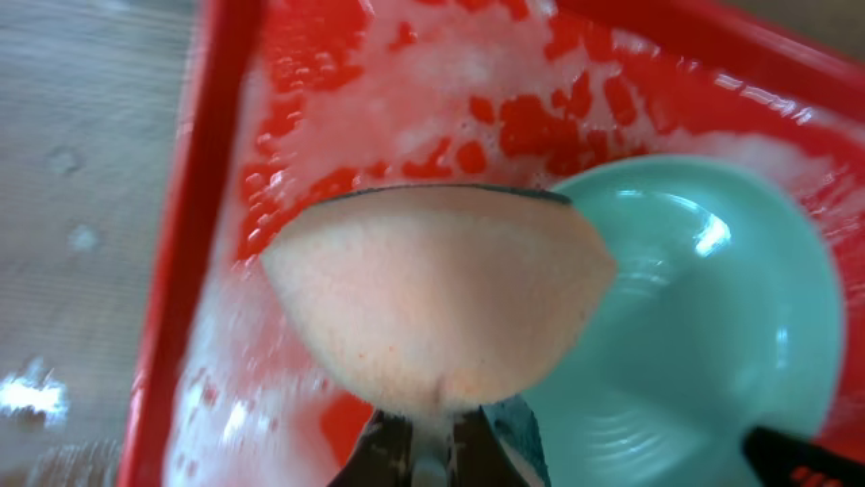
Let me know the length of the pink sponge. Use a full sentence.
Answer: Measured end to end, the pink sponge is approximately 6.3 centimeters.
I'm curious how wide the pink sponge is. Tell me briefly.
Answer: The estimated width of the pink sponge is 4.3 centimeters.
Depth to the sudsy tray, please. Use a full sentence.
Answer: The sudsy tray has a depth from the camera of 15.0 centimeters.
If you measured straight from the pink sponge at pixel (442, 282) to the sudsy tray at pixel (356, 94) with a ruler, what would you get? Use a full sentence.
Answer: The sudsy tray at pixel (356, 94) lies at a distance from the pink sponge at pixel (442, 282) of about 9.7 centimeters.
